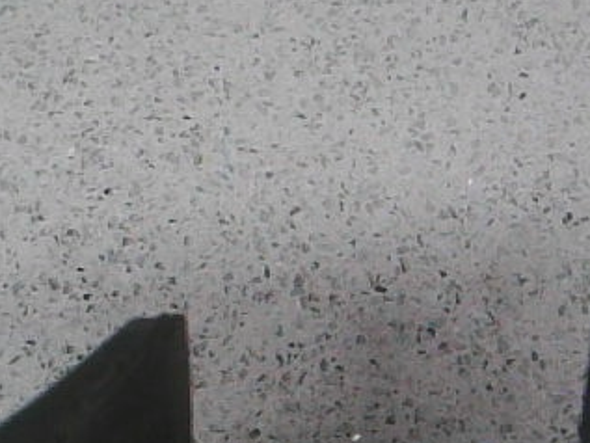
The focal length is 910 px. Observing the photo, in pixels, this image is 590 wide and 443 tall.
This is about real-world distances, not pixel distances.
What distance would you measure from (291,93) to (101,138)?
0.057 metres

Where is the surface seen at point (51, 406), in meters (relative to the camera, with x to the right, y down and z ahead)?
(-0.023, 0.018, 0.093)

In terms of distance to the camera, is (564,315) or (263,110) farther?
(263,110)

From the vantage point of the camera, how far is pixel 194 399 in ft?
0.814

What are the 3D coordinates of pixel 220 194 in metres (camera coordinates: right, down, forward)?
(-0.021, -0.008, 0.264)

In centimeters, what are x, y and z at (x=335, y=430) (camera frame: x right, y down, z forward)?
(1.1, 5.4, 24.3)

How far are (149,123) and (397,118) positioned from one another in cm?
7.3

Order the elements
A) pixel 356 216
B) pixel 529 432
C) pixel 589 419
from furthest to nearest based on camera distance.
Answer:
pixel 356 216 → pixel 529 432 → pixel 589 419

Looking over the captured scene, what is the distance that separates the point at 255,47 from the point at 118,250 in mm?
72

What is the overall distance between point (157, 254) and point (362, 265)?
5.7cm

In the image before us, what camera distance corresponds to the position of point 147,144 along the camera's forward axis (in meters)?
0.271

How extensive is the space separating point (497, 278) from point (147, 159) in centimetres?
10.6

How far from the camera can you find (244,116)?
0.888 ft

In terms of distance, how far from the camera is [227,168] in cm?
26.6

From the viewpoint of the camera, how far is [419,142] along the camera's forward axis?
263 mm

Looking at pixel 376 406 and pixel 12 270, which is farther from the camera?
pixel 12 270

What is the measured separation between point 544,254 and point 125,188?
0.120 meters

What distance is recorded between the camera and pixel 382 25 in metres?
0.274

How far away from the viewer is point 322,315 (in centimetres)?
25.2

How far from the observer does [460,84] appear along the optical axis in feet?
0.875

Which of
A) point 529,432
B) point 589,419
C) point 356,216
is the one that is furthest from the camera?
point 356,216

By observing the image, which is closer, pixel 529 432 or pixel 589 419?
pixel 589 419

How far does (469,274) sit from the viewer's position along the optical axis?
251mm
